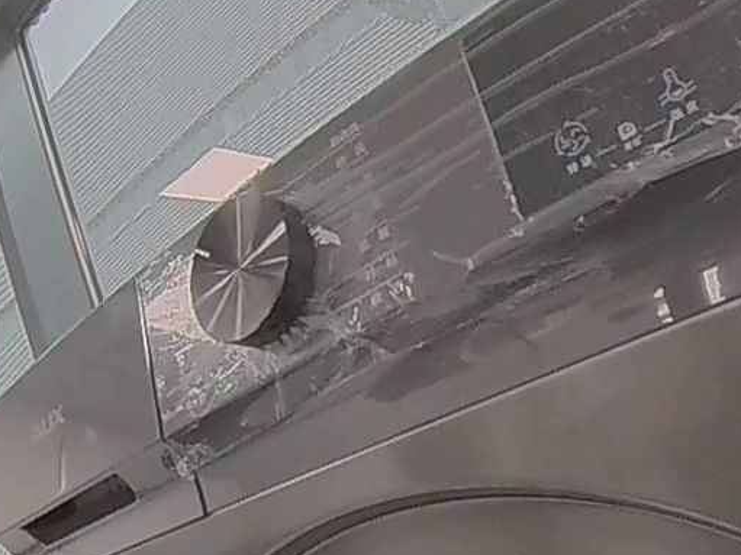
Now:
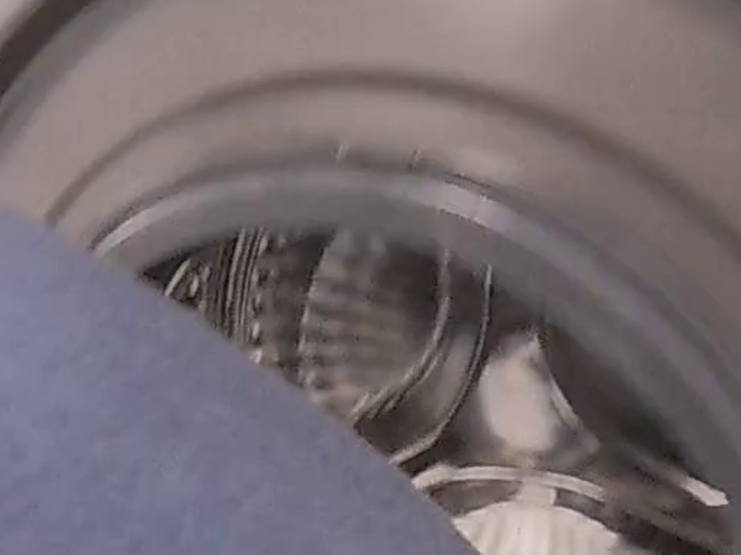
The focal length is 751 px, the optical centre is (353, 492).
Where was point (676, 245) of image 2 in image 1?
out of view
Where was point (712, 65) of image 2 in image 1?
out of view
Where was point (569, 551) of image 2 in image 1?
out of view
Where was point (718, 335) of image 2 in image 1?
out of view
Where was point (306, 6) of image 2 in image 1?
out of view
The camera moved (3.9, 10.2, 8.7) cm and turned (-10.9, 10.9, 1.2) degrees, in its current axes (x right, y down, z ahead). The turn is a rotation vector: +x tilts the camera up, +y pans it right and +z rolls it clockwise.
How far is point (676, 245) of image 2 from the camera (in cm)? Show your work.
In image 1: out of view, so can't triangulate
Depth by eye ≈ 15.8 cm
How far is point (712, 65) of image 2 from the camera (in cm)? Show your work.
In image 1: out of view, so can't triangulate
Depth by eye ≈ 13.6 cm
